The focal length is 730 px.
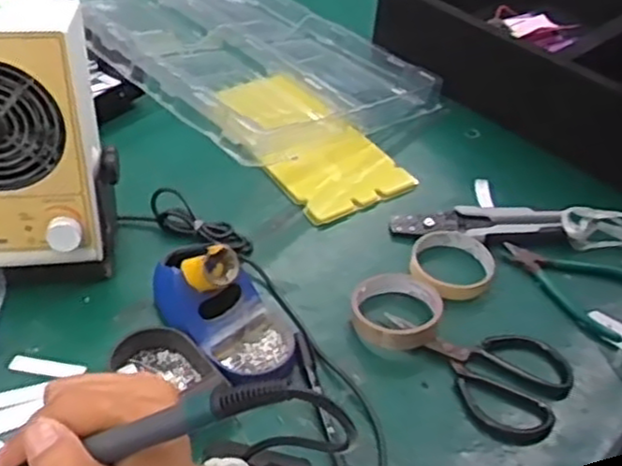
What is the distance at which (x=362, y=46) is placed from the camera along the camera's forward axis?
0.996 m

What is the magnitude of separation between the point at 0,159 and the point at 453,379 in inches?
16.78

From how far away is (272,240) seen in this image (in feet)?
2.446

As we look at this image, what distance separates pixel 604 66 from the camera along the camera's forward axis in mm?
1231

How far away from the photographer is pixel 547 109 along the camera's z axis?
86.1 centimetres

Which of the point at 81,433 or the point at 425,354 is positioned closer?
the point at 81,433

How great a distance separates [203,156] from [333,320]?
238 mm

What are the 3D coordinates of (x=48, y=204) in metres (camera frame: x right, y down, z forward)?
(-0.224, -0.024, 0.621)

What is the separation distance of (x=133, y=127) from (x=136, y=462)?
52.7 cm

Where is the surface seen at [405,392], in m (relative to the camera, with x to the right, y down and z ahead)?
(0.081, 0.138, 0.625)

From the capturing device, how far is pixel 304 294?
2.308ft

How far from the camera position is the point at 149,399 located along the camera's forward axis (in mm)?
355

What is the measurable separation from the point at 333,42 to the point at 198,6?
0.194 meters

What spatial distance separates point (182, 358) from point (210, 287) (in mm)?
70

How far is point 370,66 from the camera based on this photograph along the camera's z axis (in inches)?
39.35

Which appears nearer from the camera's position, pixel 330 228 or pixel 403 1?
pixel 330 228

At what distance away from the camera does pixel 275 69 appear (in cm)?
90.2

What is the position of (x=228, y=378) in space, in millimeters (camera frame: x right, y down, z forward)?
(-68, 119, 593)

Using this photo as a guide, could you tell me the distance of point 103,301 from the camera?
68.4 cm

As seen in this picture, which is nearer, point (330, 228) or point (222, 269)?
point (222, 269)

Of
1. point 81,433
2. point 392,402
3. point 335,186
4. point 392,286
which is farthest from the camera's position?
point 335,186

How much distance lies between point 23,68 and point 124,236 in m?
0.226

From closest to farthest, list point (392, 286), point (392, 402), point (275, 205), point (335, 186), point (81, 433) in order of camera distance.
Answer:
1. point (81, 433)
2. point (392, 402)
3. point (392, 286)
4. point (275, 205)
5. point (335, 186)
